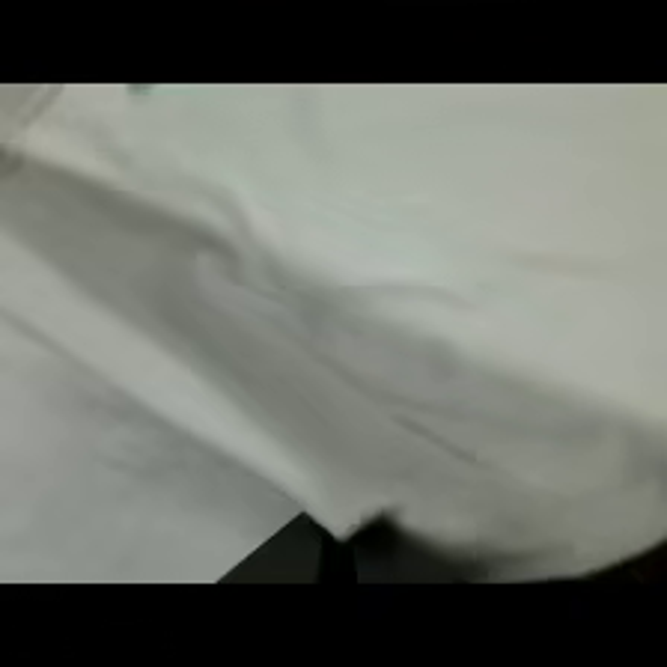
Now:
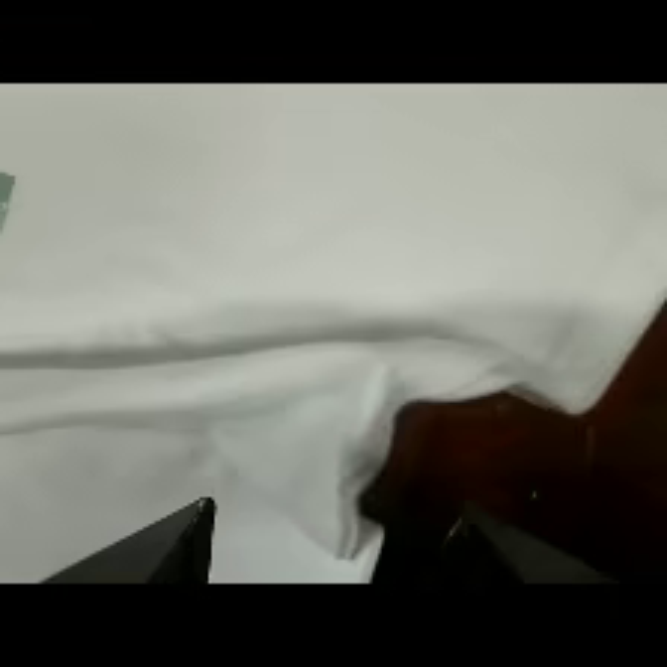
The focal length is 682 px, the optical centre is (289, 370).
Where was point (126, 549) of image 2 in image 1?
on the gripper
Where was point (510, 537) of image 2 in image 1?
on the gripper
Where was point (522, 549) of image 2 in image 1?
on the gripper
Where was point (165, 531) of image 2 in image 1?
on the gripper
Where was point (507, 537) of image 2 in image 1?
on the gripper
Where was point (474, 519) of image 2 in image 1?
on the gripper
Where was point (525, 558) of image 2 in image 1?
on the gripper
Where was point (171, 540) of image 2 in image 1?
on the gripper
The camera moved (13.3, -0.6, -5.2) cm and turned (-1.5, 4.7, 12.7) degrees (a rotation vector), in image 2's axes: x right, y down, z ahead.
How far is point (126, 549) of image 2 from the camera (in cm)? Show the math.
Same point in image 1: it moves with the camera, so can't triangulate
Estimated depth ~ 12.9 cm
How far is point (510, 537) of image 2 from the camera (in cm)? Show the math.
Same point in image 1: it moves with the camera, so can't triangulate
Estimated depth ~ 13.7 cm
